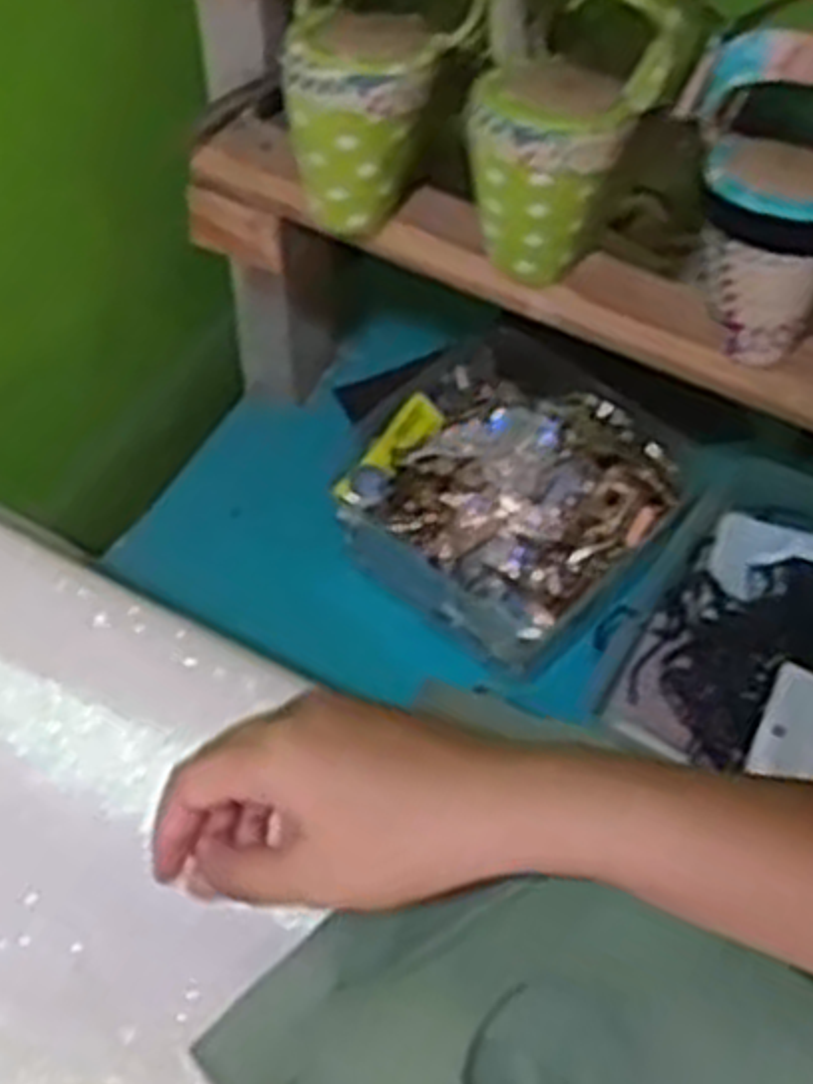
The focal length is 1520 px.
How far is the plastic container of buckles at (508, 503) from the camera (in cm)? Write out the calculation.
Edge pixels: (375, 404), (623, 587)
Physical span ≈ 16.6 cm
Span in the image = √((623 - 375)² + (587 - 404)²) = 308 px
Depth = focal length × physical span / span in the image = 1520 × 16.6 / 308 = 81.9 cm
